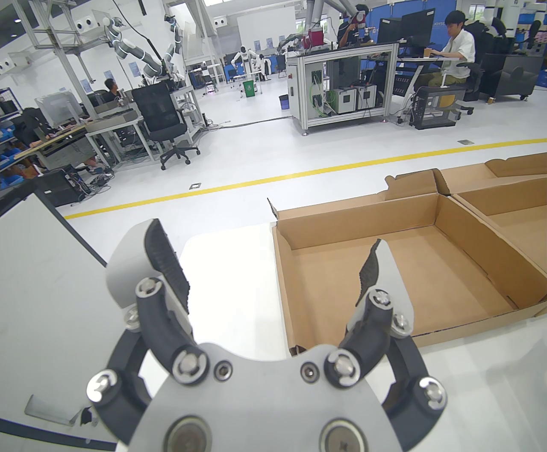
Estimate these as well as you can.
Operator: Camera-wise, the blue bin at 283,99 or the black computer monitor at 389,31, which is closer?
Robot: the black computer monitor
